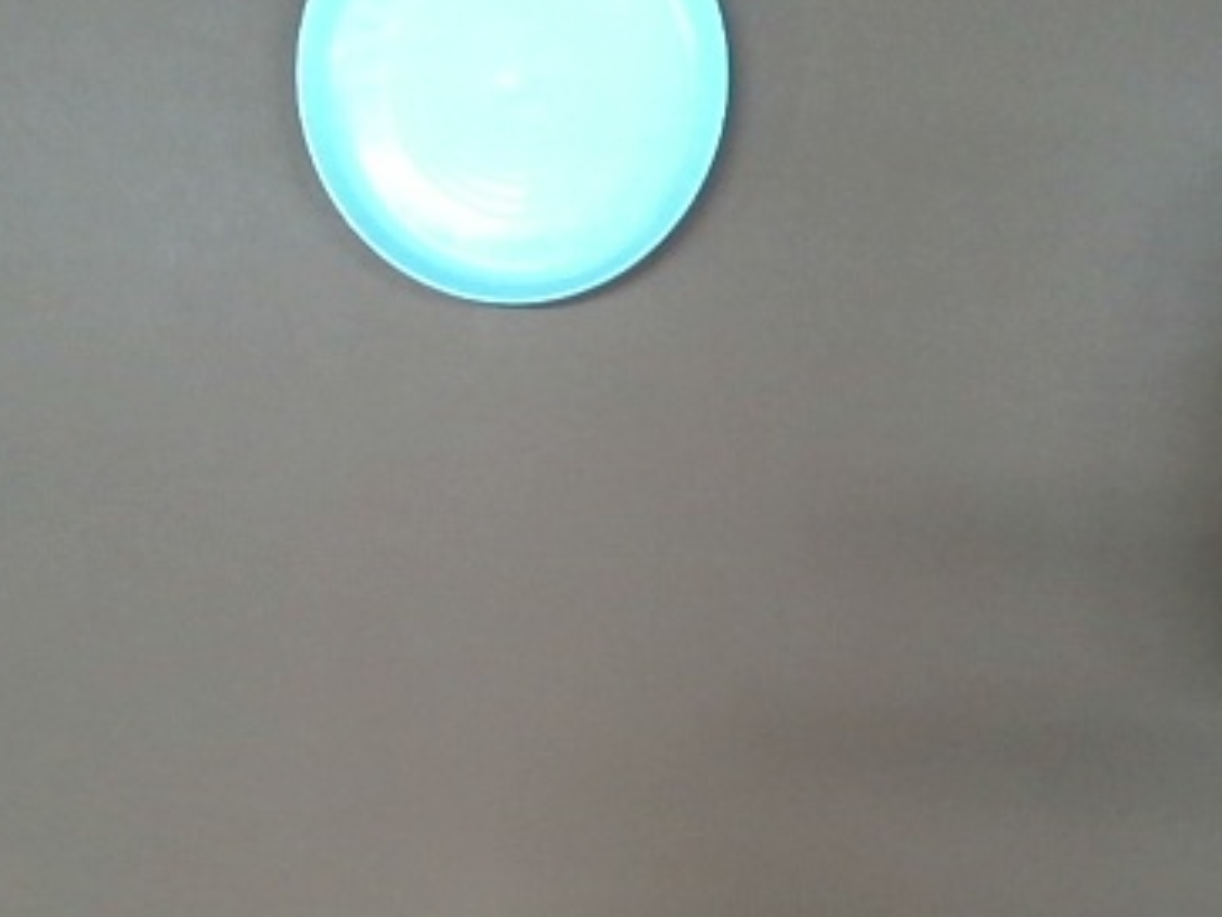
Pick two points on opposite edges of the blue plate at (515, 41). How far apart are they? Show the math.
Real size: about 18.5 cm
Opposite edges: (297, 72), (726, 72)
Size in the image = 726 - 297 = 429 px
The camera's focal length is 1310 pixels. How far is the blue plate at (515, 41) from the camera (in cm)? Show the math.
Distance from the camera = focal length * real size / size in the image = 1310 * 18.5 / 429 = 56.5 cm
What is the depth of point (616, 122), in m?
0.568
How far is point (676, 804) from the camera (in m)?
0.648
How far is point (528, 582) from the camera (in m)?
0.624
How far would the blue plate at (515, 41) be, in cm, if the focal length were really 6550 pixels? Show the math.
Distance from the camera = focal length * real size / size in the image = 6550 * 18.5 / 429 = 282.5 cm
